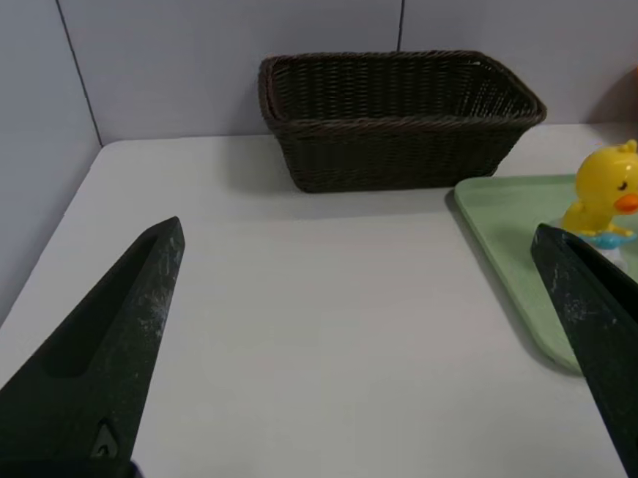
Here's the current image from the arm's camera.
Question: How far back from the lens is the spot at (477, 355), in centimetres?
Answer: Roughly 36.2 cm.

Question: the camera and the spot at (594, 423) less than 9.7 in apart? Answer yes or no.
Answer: No.

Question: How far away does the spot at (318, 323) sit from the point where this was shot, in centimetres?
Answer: 38.8 cm.

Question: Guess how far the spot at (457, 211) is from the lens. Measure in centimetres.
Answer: Roughly 51.4 cm.

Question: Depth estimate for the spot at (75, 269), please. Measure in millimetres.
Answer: The depth is 441 mm.

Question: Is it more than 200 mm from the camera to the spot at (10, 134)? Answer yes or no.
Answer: Yes.

